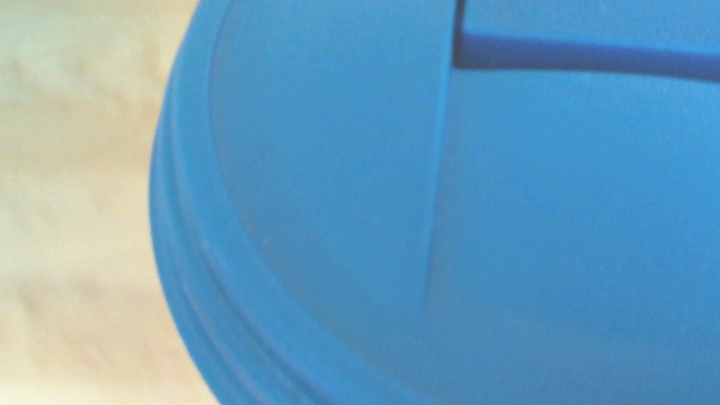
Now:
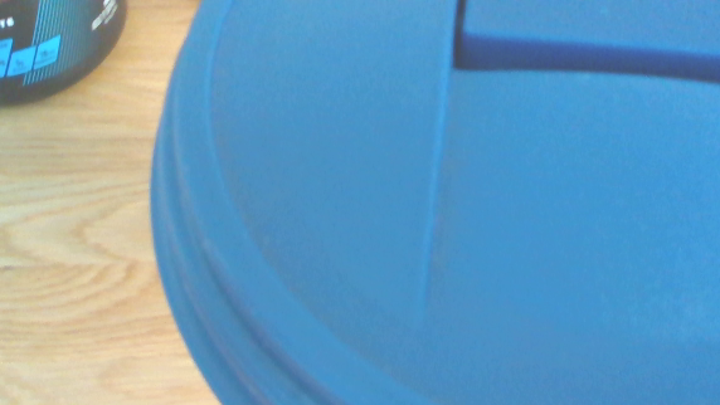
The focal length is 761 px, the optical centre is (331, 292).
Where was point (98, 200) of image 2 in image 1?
[92, 54]
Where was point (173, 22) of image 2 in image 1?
out of view
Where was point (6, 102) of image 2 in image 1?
out of view
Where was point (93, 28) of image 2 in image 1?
out of view
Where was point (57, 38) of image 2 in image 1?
out of view
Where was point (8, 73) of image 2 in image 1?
out of view
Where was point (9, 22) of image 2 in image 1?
out of view
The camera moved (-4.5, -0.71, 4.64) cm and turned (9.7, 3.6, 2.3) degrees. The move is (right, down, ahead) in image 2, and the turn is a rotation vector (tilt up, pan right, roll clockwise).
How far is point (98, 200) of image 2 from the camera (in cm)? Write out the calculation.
Same point in image 1: (92, 54)
Lens distortion: small
Without the rotation = (92, 54) rotated by (-9.7, -3.6, -2.3) degrees = (41, 196)
Shift in x = 41 - 98 = -57 px
Pixels from centre = 41 - 331 = -290 px
Depth = (focal length * move right - pixels from centre * move ahead) / shift = (761 * (-4.5) - (-290) * 4.64) / (-57) = (-3424.5 - (-1345.6)) / (-57) = -2078.9 / (-57) = 36.5 cm
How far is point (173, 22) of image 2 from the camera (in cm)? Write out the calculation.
Same point in image 1: out of view, so can't triangulate
Estimated depth: about 43.4 cm
